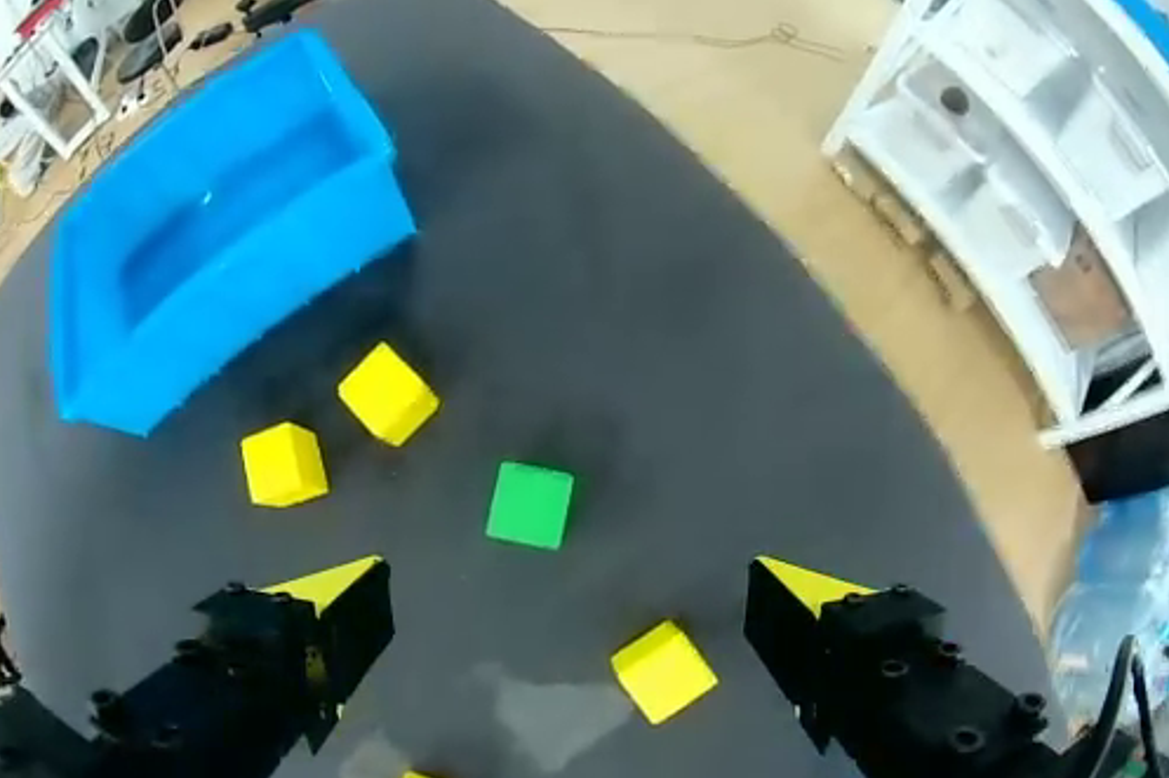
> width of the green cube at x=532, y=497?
1.2 in
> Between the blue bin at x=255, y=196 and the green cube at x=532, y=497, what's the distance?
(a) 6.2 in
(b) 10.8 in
(b) 10.8 in
